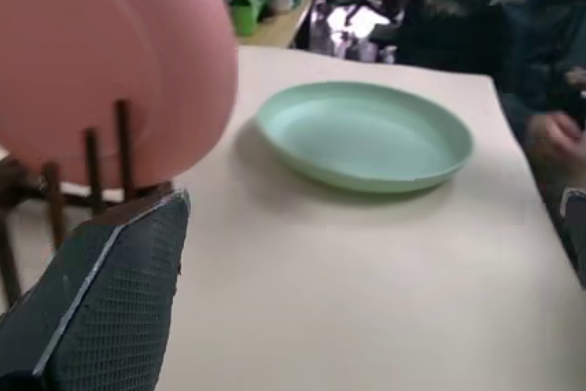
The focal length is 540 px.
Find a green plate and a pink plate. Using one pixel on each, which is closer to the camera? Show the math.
Green plate: at (358, 137), depth ≈ 50.0 cm
Pink plate: at (69, 2), depth ≈ 28.5 cm
Comparison: 28.5 < 50.0
Answer: pink plate
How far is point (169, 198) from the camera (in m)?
0.095
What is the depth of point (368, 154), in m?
0.475
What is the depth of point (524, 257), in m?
0.372
